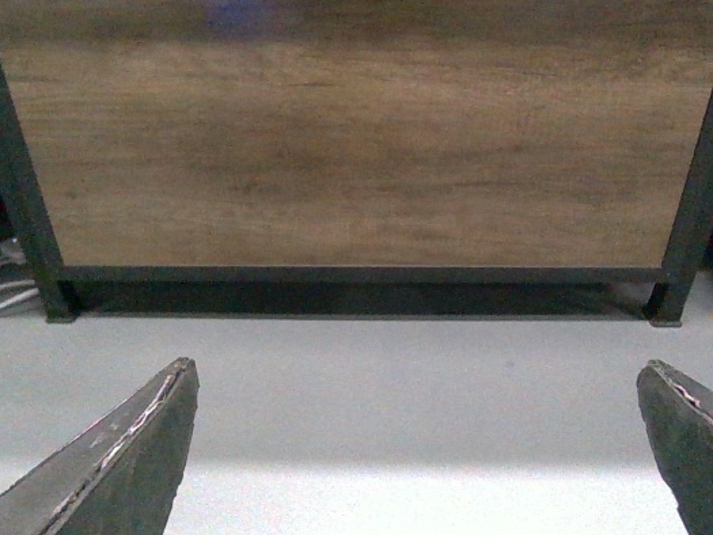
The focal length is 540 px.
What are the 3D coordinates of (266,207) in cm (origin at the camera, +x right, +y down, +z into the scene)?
(-13.9, -9.4, 84.5)

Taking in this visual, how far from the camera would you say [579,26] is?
26.97 inches

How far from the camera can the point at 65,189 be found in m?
0.84

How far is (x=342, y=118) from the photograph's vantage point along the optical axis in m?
0.76

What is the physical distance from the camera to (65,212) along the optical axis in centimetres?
86.8

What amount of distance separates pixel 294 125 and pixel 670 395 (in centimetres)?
73.1

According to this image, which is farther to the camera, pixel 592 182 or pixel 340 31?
pixel 592 182

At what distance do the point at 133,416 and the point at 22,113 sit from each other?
865 millimetres

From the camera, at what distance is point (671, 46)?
69.3 centimetres

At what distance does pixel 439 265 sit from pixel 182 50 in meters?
0.50

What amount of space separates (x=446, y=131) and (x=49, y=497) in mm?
751

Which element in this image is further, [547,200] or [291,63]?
[547,200]

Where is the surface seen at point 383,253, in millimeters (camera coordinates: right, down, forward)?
(45, -23, 883)

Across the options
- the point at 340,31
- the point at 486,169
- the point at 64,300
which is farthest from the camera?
the point at 64,300

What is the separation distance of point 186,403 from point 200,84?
727 millimetres

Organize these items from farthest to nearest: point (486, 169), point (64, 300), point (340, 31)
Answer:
1. point (64, 300)
2. point (486, 169)
3. point (340, 31)

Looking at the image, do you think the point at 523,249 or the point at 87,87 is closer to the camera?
the point at 87,87

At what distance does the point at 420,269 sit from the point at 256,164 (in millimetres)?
313

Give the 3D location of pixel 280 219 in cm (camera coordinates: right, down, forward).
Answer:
(-12.0, -7.6, 85.6)

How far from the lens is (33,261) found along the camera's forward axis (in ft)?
3.02

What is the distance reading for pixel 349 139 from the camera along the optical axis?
0.78 meters

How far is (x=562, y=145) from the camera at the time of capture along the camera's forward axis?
0.77m

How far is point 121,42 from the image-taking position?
28.31 inches
